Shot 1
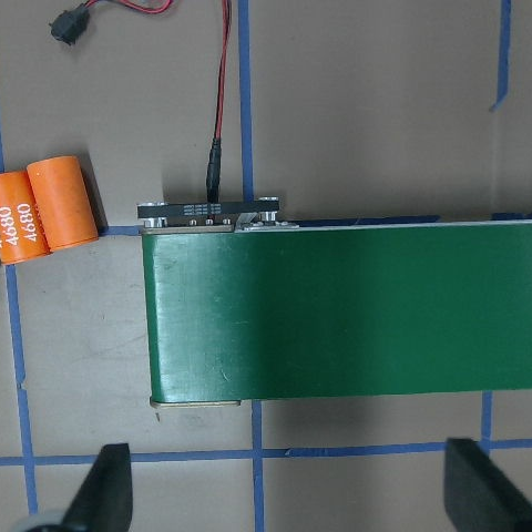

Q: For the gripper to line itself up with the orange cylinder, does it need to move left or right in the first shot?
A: Left
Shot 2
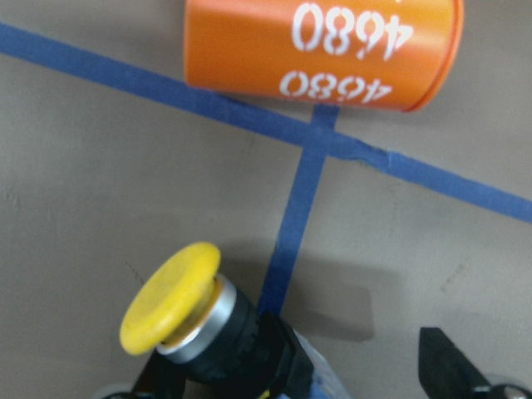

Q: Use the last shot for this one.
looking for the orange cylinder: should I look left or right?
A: Right
